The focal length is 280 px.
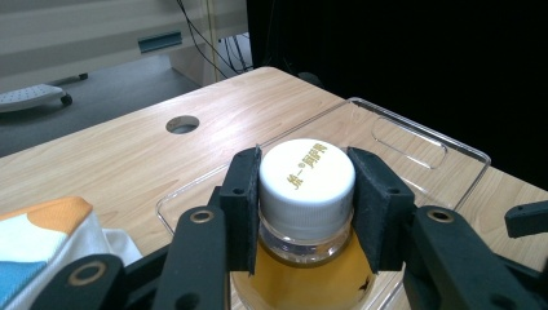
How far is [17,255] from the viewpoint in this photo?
14.4cm

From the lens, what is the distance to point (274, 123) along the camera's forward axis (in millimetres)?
435

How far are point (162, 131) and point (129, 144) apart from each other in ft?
0.16

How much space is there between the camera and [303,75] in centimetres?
160.9

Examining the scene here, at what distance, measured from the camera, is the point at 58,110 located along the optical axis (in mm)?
1551

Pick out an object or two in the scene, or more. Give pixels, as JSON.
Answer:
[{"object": "clear bottle", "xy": [304, 257]}, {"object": "white ribbed cap", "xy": [308, 177]}]

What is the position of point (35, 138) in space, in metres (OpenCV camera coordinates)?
(-1.167, -0.079, 1.357)

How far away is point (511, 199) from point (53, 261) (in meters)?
0.43

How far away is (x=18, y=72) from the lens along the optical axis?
1.07 metres

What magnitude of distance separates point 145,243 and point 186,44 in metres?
1.41

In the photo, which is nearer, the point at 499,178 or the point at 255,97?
the point at 499,178

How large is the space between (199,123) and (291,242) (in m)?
0.38

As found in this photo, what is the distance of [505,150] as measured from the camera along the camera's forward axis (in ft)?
3.40

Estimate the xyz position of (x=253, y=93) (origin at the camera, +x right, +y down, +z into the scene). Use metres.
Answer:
(-0.037, -0.111, 0.507)

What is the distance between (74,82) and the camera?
1.82 metres

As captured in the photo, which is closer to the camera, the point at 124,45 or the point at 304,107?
the point at 304,107

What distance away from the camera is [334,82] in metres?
1.48

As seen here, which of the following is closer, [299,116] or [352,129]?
[352,129]
